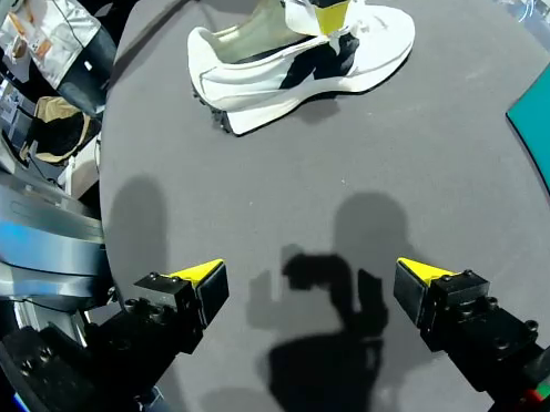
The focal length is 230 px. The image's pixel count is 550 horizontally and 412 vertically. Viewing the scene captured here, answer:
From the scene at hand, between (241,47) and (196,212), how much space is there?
0.19 metres

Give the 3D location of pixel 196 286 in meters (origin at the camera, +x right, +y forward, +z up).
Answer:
(-0.031, 0.085, -0.032)

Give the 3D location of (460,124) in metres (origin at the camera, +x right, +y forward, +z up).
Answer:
(0.220, 0.203, 0.094)

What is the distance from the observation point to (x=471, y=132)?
7.78 inches

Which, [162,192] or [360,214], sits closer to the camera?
[360,214]

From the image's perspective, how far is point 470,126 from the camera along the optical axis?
0.20m

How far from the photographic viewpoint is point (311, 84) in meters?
0.23

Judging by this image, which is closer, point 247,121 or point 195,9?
point 247,121

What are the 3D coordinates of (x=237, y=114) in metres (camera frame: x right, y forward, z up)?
(-0.044, 0.246, 0.100)

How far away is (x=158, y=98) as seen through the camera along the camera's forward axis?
32.9 centimetres

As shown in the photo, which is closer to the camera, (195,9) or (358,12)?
(358,12)

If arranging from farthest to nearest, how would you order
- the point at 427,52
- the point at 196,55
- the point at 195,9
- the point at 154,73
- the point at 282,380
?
the point at 195,9
the point at 154,73
the point at 427,52
the point at 282,380
the point at 196,55

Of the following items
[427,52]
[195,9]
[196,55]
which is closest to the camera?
[196,55]

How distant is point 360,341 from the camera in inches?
7.58

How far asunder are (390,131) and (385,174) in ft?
0.17

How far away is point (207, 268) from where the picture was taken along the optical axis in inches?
4.03

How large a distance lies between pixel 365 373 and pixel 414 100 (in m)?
0.32

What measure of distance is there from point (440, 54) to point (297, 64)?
0.23 m

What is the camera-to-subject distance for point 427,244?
19.5cm

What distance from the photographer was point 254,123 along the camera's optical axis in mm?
257

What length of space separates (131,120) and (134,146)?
0.212 feet

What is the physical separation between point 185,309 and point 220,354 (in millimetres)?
202

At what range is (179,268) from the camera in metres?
0.26
